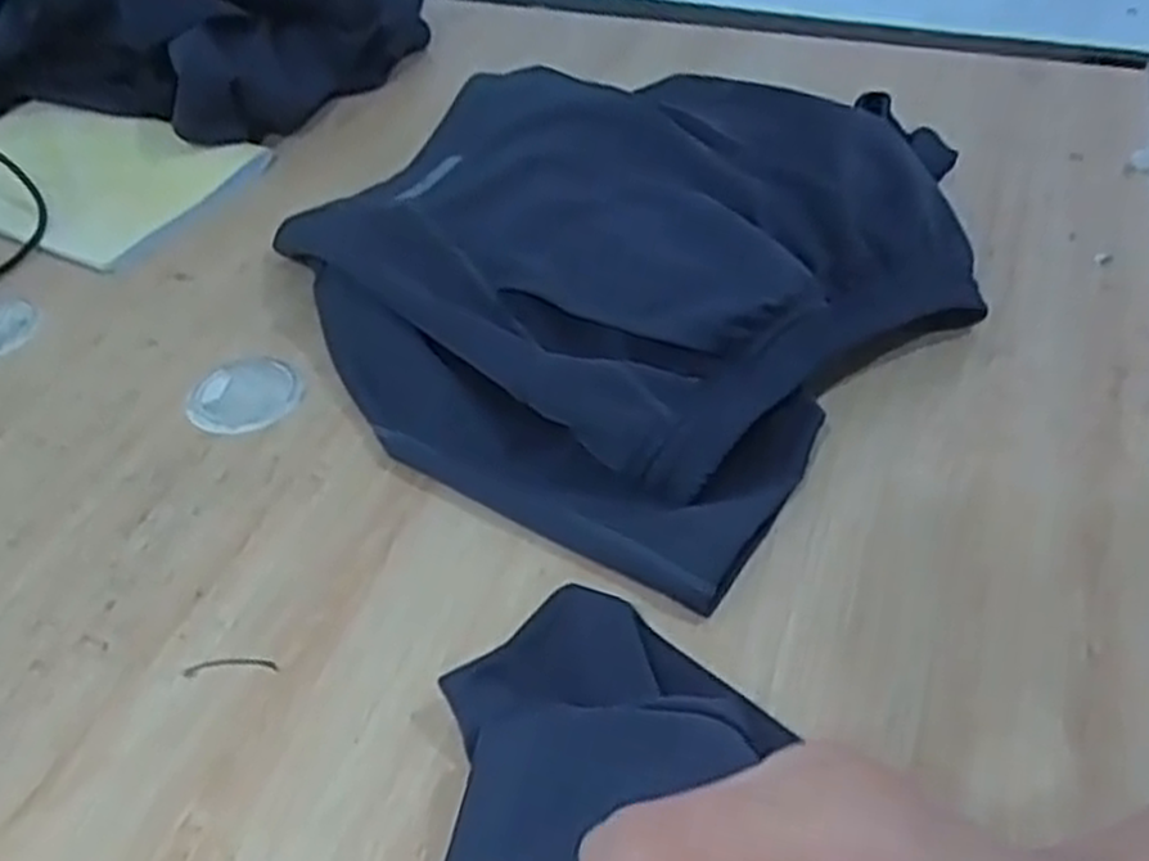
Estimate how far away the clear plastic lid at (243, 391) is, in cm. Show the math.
Opposite edges: (185, 411), (301, 382)
Actual span ≈ 7.1 cm
Span in the image = √((301 − 185)² + (411 − 382)²) = 120 px
Focal length ≈ 1020 px
Depth = focal length × actual span ÷ span in the image = 1020 × 7.1 ÷ 120 = 60.4 cm
